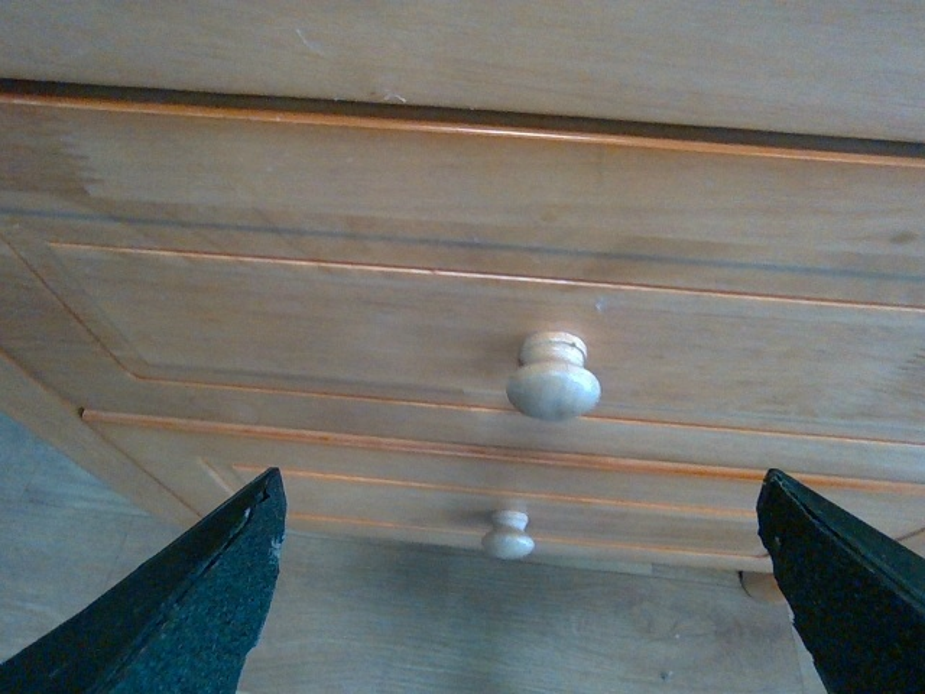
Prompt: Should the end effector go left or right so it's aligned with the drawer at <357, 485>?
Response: Left

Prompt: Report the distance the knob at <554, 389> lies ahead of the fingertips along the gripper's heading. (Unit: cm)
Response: 5.3 centimetres

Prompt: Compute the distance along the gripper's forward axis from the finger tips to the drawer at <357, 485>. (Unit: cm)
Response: 13.4 centimetres

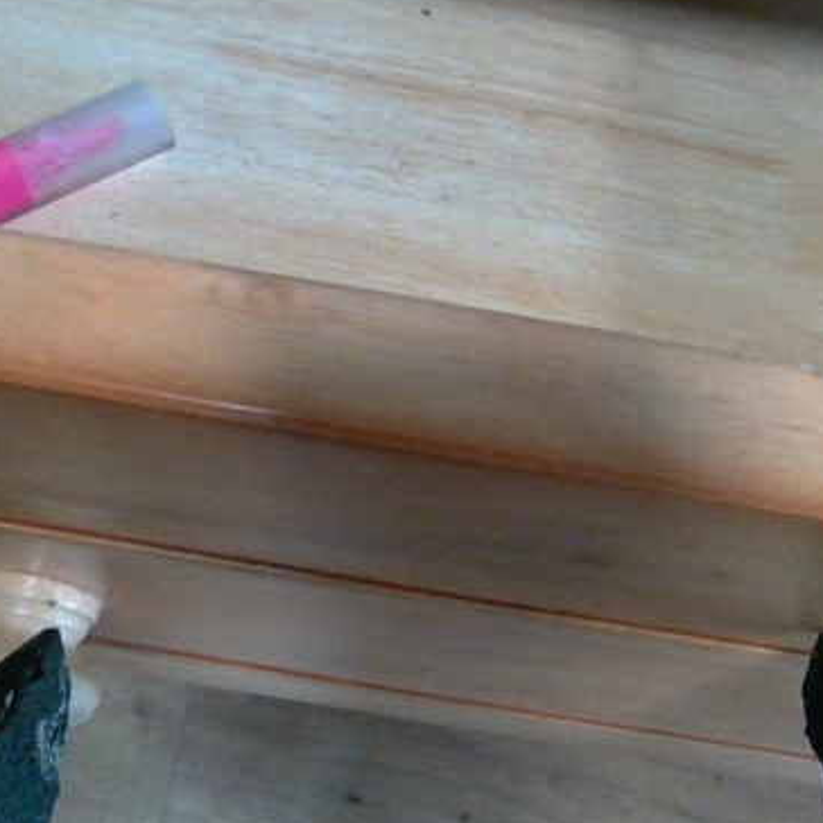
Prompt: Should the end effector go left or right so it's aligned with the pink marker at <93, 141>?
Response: Left

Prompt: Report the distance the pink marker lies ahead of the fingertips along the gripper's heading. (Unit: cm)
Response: 12.4 centimetres

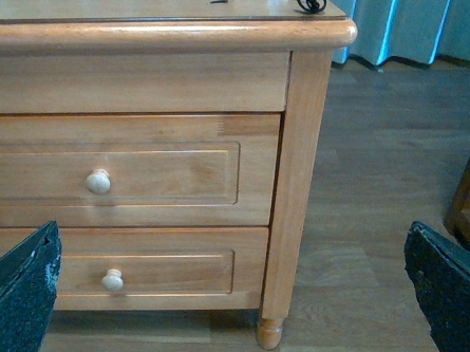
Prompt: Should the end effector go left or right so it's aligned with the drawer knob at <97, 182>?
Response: Left

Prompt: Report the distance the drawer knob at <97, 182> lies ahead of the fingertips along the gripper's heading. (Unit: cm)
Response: 27.5 centimetres

